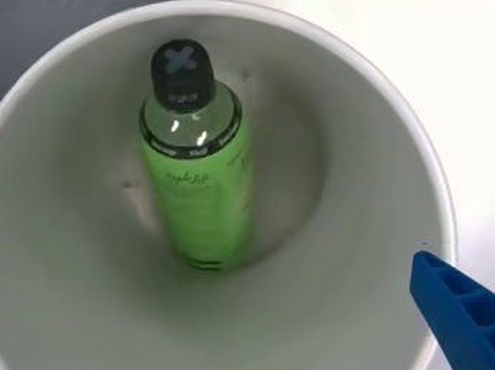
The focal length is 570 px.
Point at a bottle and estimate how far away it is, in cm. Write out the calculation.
Pixel: (197, 155)
Opposite edges: (144, 161), (249, 150)
Size in pixels = sqrt((249 - 144)^2 + (161 - 150)^2) = 106 px
Actual size: about 5.9 cm
Distance = focal length * actual size / size in pixels = 570 * 5.9 / 106 = 31.7 cm
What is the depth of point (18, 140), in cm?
25.6
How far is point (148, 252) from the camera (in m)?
0.44
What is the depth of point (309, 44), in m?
0.23
